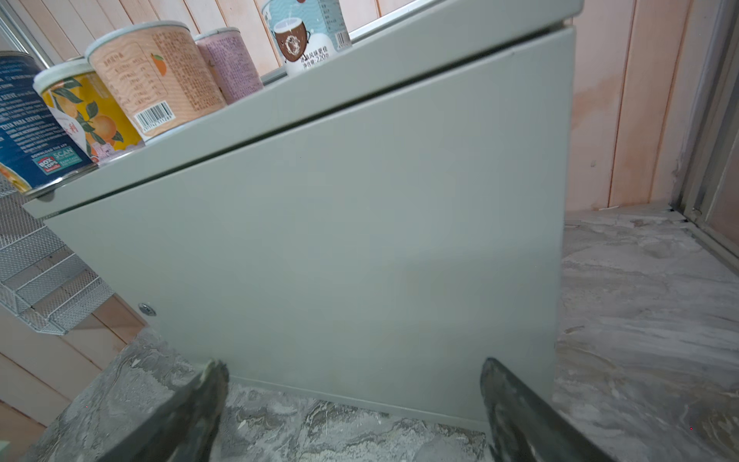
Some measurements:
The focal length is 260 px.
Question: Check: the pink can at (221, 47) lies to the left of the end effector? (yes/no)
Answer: yes

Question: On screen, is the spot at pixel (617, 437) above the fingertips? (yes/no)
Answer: No.

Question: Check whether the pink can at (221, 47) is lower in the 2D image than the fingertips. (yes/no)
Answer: No.

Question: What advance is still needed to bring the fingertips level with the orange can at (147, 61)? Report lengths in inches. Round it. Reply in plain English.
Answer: For the fingertips to be even with the orange can at (147, 61), the arm must advance 6 inches.

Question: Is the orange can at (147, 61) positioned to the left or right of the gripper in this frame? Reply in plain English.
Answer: Compared with the jaws, the orange can at (147, 61) is off to the left.

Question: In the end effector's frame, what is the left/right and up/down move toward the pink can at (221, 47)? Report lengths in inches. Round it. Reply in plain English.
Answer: In the end effector's frame, pointing the fingers straight at the pink can at (221, 47) calls for a shift of 5 inches to the left and 5 inches up.

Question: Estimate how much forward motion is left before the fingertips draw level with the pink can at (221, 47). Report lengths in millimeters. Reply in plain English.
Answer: Along the tool axis, the pink can at (221, 47) sits beyond the tool tip by 228 millimeters.

